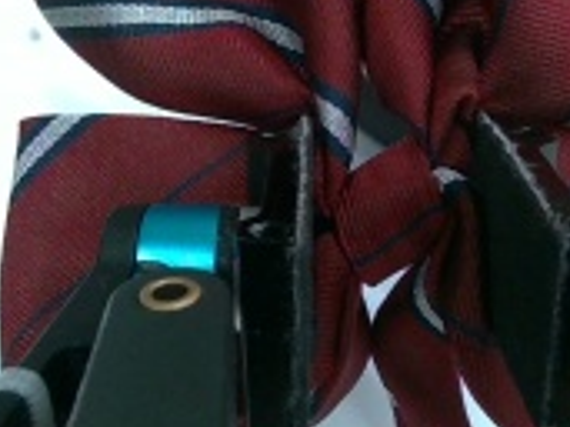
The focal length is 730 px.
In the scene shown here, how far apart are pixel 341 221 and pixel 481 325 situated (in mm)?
23

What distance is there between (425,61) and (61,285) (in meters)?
0.057

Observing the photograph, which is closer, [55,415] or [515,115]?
[55,415]

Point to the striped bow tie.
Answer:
[348, 1]

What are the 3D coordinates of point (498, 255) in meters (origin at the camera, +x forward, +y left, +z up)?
(0.089, -0.026, -0.005)

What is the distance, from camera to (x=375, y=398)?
0.188 m

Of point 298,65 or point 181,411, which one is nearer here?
point 181,411

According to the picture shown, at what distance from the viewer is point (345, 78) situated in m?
0.095

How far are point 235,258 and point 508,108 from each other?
4.6 centimetres

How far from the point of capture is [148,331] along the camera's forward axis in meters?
0.064

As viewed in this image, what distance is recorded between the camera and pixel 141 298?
0.068 meters

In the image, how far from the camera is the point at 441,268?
9.9cm

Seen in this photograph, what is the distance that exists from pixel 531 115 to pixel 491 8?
16mm

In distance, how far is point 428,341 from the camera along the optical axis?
109mm

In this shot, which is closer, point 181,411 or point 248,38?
point 181,411

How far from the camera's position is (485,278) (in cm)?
9.4

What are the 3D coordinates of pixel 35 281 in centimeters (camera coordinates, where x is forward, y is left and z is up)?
(9.9, 3.3, -0.9)

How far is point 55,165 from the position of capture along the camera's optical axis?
98 mm
